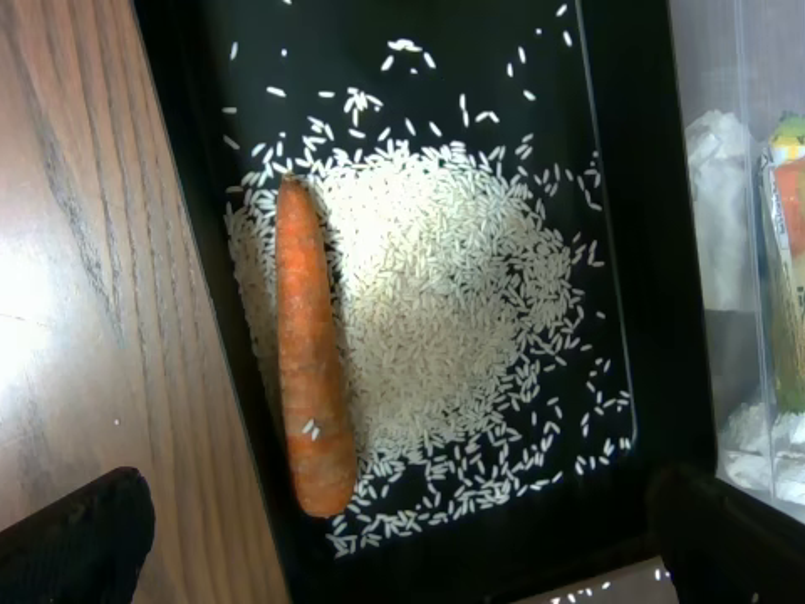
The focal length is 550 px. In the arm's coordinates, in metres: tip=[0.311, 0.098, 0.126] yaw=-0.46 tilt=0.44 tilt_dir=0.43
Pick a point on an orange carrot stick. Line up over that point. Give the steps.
Orange carrot stick: pixel (312, 351)
Spot straight below the gripper: (307, 358)
Error right in the image ~ 0.002 m
Error up in the image ~ 0.002 m
Image right, in the arm's axes = (cos(yaw), sin(yaw)) = (cos(-0.46), sin(-0.46)) = (0.896, -0.444)
Image up, in the arm's axes = (-sin(yaw), cos(yaw)) = (0.444, 0.896)
Move = error right * image right + error up * image up = 0.002 * (0.896, -0.444) + 0.002 * (0.444, 0.896) = (0.003, 0.001) m
Goal = tip + move = (0.311, 0.098) + (0.003, 0.001) = (0.314, 0.099) m
Length of the move = sqrt(0.003**2 + 0.001**2) = 0.003 m
Already lined up (within 0.02 m)? 0.003 < 0.02, so yes
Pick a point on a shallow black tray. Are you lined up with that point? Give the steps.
Shallow black tray: pixel (192, 151)
Spot straight below the gripper: (307, 358)
Error right in the image ~ -0.040 m
Error up in the image ~ 0.075 m
Image right, in the arm's axes = (cos(yaw), sin(yaw)) = (cos(-0.46), sin(-0.46)) = (0.896, -0.444)
Image up, in the arm's axes = (-sin(yaw), cos(yaw)) = (0.444, 0.896)
Move = error right * image right + error up * image up = -0.040 * (0.896, -0.444) + 0.075 * (0.444, 0.896) = (-0.003, 0.085) m
Goal = tip + move = (0.311, 0.098) + (-0.003, 0.085) = (0.308, 0.183) m
Length of the move = sqrt((-0.003)**2 + 0.085**2) = 0.085 m
Lined up (within 0.02 m)? 0.085 >= 0.02, so no
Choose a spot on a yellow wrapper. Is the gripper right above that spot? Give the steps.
Yellow wrapper: pixel (795, 252)
Spot straight below the gripper: (307, 358)
Error right in the image ~ 0.210 m
Error up in the image ~ 0.039 m
Image right, in the arm's axes = (cos(yaw), sin(yaw)) = (cos(-0.46), sin(-0.46)) = (0.896, -0.444)
Image up, in the arm's axes = (-sin(yaw), cos(yaw)) = (0.444, 0.896)
Move = error right * image right + error up * image up = 0.210 * (0.896, -0.444) + 0.039 * (0.444, 0.896) = (0.205, -0.058) m
Goal = tip + move = (0.311, 0.098) + (0.205, -0.058) = (0.516, 0.040) m
Length of the move = sqrt(0.205**2 + (-0.058)**2) = 0.213 m
Lined up (within 0.02 m)? 0.213 >= 0.02, so no
